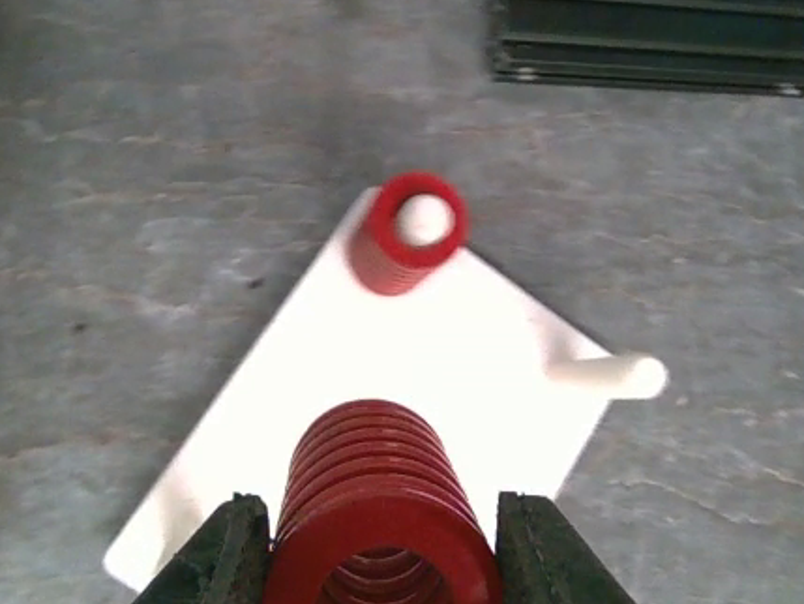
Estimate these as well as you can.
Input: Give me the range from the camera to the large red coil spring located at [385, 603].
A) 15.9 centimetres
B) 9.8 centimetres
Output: B
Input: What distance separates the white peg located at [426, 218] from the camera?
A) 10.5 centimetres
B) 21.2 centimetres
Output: B
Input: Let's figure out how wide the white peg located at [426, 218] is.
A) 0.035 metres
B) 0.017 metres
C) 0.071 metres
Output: B
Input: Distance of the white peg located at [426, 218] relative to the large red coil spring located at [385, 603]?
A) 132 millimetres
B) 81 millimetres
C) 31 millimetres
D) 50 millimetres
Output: A
